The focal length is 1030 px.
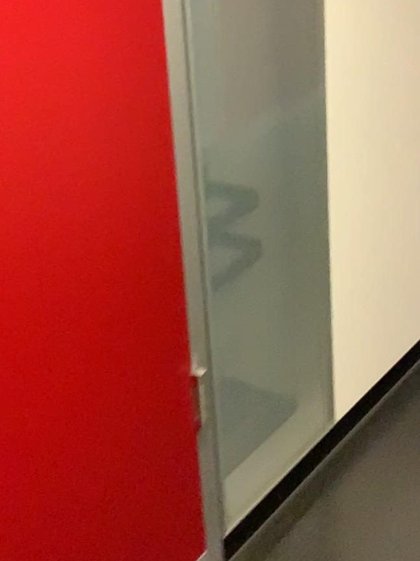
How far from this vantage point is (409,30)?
2437 mm

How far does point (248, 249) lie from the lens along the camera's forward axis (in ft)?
6.71

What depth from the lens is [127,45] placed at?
62.5 inches

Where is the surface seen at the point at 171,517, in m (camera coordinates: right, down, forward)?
(-0.07, 0.44, 1.98)

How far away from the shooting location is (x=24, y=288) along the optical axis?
1494mm

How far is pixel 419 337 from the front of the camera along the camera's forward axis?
2.89 metres

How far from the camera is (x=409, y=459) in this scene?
2.50 m

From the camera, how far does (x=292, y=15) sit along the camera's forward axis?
2026 mm

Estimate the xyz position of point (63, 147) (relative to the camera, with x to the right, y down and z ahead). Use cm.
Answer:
(-21, -20, 150)

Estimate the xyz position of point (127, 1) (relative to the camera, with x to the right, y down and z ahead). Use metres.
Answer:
(-0.13, -0.43, 1.57)

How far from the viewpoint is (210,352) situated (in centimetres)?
198

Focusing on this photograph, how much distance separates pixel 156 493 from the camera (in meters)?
1.92
